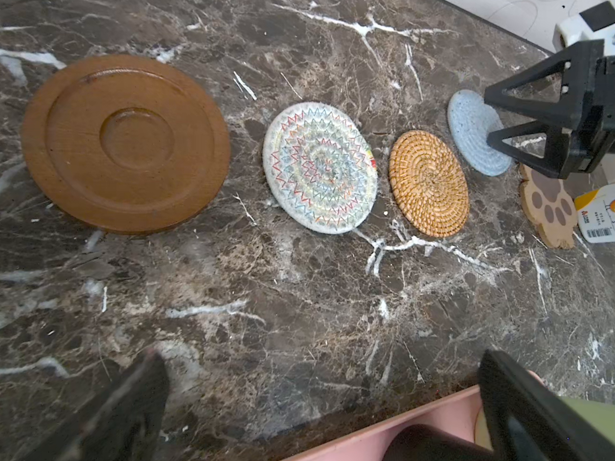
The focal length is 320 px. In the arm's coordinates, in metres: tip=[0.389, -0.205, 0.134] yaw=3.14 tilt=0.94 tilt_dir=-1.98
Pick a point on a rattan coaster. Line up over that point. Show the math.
Rattan coaster: pixel (428, 185)
Where the gripper would land: (224, 351)
Error right in the picture ≈ 0.185 m
Error up in the picture ≈ 0.134 m
Picture right, in the arm's axes = (cos(yaw), sin(yaw)) = (cos(3.14), sin(3.14)) = (-1.000, 0.002)
Picture up, in the arm's axes = (-sin(yaw), cos(yaw)) = (-0.002, -1.000)
Move = error right × picture right + error up × picture up = 0.185 × (-1.000, 0.002) + 0.134 × (-0.002, -1.000) = (-0.185, -0.134) m
New position = tip + move = (0.389, -0.205) + (-0.185, -0.134) = (0.204, -0.339) m
Distance to move = √((-0.185)² + (-0.134)²) = 0.228 m
Lined up to begin with (within 0.02 m)? 0.228 ≥ 0.02, so no
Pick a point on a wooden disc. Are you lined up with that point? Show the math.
Wooden disc: pixel (124, 130)
Where the gripper would land: (224, 351)
Error right in the picture ≈ -0.075 m
Error up in the picture ≈ 0.119 m
Picture right, in the arm's axes = (cos(yaw), sin(yaw)) = (cos(3.14), sin(3.14)) = (-1.000, 0.002)
Picture up, in the arm's axes = (-sin(yaw), cos(yaw)) = (-0.002, -1.000)
Move = error right × picture right + error up × picture up = -0.075 × (-1.000, 0.002) + 0.119 × (-0.002, -1.000) = (0.075, -0.119) m
New position = tip + move = (0.389, -0.205) + (0.075, -0.119) = (0.464, -0.324) m
Distance to move = √(0.075² + (-0.119)²) = 0.141 m
Lined up (within 0.02 m)? 0.141 ≥ 0.02, so no
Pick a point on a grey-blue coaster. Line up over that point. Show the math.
Grey-blue coaster: pixel (473, 116)
Where the gripper would land: (224, 351)
Error right in the picture ≈ 0.271 m
Error up in the picture ≈ 0.233 m
Picture right, in the arm's axes = (cos(yaw), sin(yaw)) = (cos(3.14), sin(3.14)) = (-1.000, 0.002)
Picture up, in the arm's axes = (-sin(yaw), cos(yaw)) = (-0.002, -1.000)
Move = error right × picture right + error up × picture up = 0.271 × (-1.000, 0.002) + 0.233 × (-0.002, -1.000) = (-0.271, -0.232) m
New position = tip + move = (0.389, -0.205) + (-0.271, -0.232) = (0.118, -0.437) m
Distance to move = √((-0.271)² + (-0.232)²) = 0.357 m
Lined up to begin with (within 0.02 m)? 0.357 ≥ 0.02, so no
